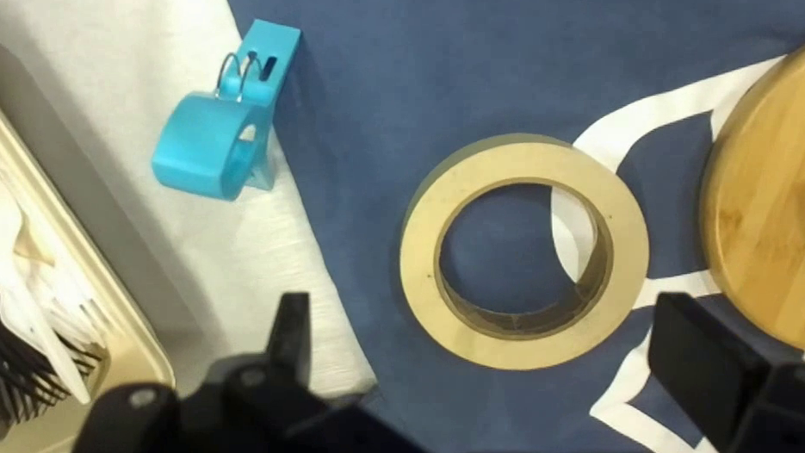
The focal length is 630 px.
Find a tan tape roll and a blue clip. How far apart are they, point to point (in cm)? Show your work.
Tan tape roll: pixel (523, 341), depth ≈ 31.4 cm
Blue clip: pixel (209, 160), depth ≈ 19.0 cm
Difference across the image ≈ 14.8 cm
Depth difference = 31.4 - 19.0 = 12.4 cm
Distance = sqrt(difference across the image^2 + depth difference^2) = sqrt(14.8^2 + 12.4^2) = 19.3 cm
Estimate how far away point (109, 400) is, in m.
0.108
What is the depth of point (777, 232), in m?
0.297
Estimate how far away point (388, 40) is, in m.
0.289
